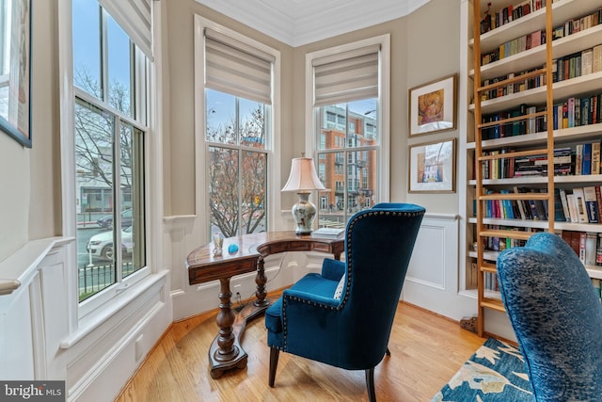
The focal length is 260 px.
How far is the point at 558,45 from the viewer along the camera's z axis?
5.86 ft

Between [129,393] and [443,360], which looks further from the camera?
[443,360]

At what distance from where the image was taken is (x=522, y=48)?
6.61ft

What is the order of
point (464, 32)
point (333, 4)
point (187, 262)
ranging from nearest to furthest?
point (187, 262)
point (464, 32)
point (333, 4)

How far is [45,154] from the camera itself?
1116 mm

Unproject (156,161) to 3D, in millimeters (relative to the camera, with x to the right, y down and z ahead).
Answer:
(-1160, -317, 2119)

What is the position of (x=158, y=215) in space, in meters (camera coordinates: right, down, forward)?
(-1.15, 0.11, 2.13)

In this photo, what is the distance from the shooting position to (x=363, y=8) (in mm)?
2805

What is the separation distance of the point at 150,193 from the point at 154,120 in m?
0.58

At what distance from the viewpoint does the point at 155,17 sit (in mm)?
2102

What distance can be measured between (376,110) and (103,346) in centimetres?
300

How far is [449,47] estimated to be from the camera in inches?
94.2

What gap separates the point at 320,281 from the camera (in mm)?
1959

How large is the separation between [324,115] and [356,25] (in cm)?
98

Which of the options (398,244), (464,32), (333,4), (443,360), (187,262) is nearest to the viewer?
(398,244)

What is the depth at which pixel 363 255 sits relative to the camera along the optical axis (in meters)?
1.21

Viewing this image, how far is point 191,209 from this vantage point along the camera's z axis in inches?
97.8

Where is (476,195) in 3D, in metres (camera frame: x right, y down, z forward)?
(1.46, -0.05, 2.20)

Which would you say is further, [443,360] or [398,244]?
[443,360]

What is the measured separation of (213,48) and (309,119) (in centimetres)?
124

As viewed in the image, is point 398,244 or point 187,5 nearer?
point 398,244

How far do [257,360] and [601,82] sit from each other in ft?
9.51

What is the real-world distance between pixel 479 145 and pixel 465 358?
62.6 inches
